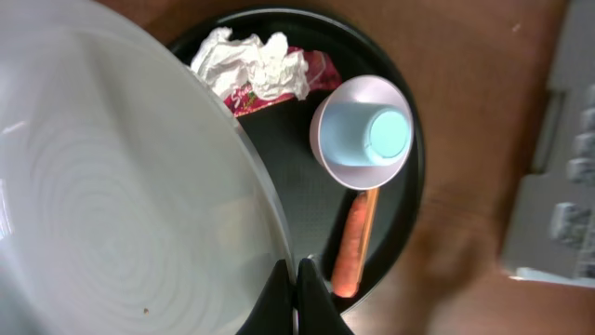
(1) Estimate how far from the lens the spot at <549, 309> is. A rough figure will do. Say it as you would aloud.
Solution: Fifty-nine centimetres
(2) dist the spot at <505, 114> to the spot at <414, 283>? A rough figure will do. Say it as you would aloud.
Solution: Thirty centimetres
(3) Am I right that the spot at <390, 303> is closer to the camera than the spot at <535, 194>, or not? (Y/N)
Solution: Y
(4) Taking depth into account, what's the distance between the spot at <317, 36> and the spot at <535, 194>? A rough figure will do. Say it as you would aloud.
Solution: Forty-six centimetres
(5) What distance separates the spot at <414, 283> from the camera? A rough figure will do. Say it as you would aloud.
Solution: Forty-four centimetres
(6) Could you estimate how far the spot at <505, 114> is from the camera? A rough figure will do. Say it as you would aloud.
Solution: Forty-eight centimetres
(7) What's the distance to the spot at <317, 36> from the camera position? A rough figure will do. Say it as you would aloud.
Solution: Thirty-four centimetres
